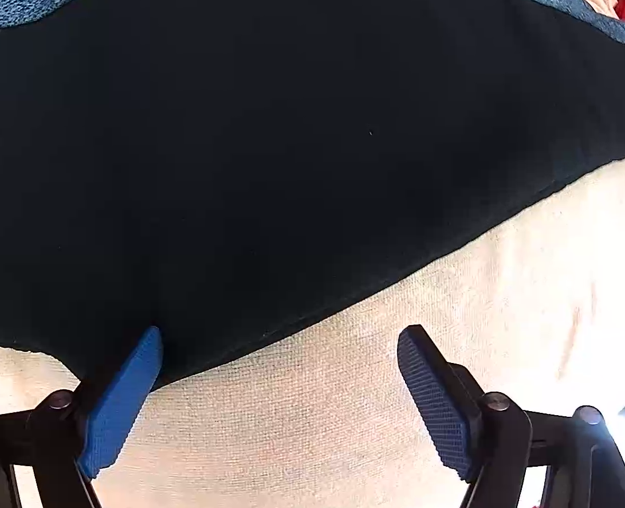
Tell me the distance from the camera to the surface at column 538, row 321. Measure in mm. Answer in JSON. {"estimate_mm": 172}
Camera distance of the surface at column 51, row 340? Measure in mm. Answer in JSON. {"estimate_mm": 111}
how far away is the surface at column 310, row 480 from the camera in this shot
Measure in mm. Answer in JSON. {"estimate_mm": 130}
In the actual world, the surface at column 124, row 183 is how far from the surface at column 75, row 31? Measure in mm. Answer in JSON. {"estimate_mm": 86}
